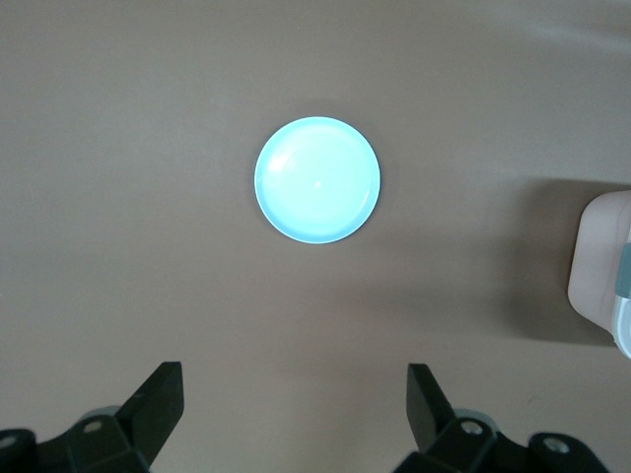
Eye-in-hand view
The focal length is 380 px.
gripper pushed 97 centimeters where it points... still short of the light blue plate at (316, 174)? True or false?
False

Move the end effector until it points at the light blue plate — how far in each direction, sideways and vertical? Roughly is fine. Tell me briefly.
About 1 centimeter to the right and 12 centimeters up.

